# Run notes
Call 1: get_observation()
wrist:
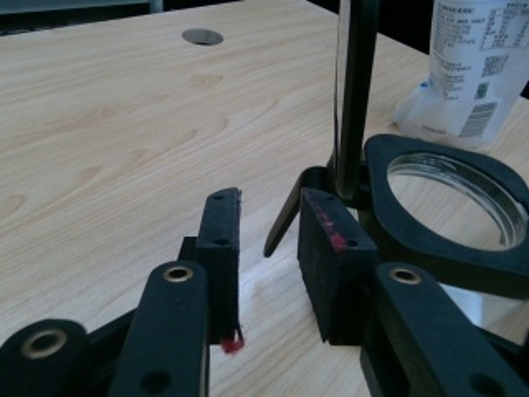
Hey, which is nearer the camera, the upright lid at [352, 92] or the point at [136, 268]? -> upright lid at [352, 92]
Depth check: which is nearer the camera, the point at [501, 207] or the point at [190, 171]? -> point at [501, 207]
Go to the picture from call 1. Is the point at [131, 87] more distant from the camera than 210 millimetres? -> Yes
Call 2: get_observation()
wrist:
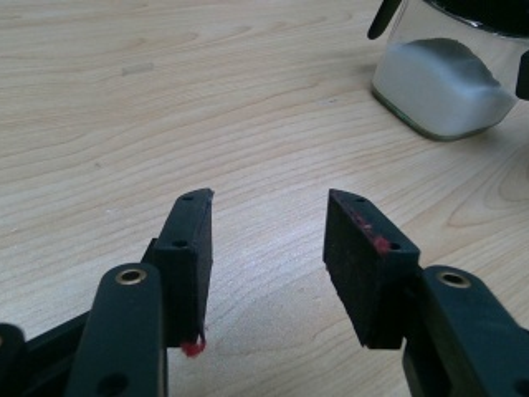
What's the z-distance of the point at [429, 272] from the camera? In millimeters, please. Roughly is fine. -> 71
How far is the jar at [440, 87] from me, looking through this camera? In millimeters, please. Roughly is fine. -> 213
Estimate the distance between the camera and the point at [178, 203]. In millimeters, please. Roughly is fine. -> 91
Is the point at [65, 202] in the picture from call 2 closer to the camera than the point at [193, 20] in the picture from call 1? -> Yes
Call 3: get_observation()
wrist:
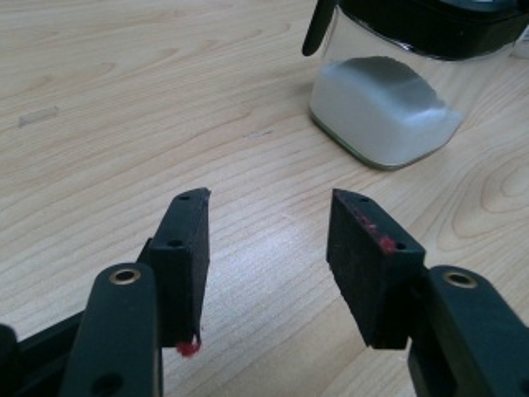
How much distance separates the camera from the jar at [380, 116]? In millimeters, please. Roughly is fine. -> 188
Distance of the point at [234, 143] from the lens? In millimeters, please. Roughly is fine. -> 203
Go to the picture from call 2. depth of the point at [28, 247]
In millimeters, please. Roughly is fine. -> 133
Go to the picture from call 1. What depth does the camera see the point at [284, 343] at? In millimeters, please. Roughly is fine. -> 180
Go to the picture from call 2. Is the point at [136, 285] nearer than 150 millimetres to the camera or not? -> Yes
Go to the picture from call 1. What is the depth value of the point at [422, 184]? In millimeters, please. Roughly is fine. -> 188
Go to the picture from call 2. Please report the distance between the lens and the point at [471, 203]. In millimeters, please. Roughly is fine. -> 196
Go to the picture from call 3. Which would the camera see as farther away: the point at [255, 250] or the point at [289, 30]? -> point at [289, 30]
